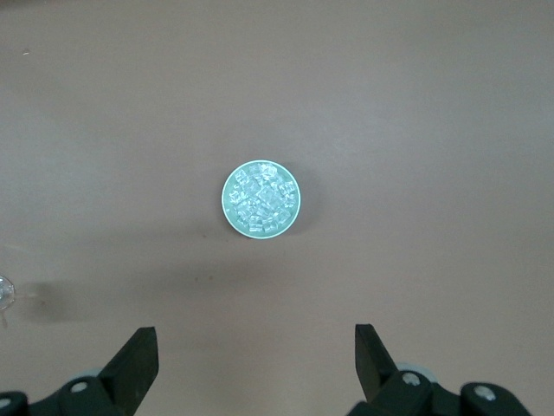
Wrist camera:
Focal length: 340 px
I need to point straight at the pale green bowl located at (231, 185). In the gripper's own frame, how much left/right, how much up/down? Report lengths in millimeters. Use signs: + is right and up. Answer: (-67, 52)
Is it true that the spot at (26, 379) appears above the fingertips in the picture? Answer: no
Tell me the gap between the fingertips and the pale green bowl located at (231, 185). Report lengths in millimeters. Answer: 432
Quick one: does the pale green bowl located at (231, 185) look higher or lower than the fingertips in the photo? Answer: higher
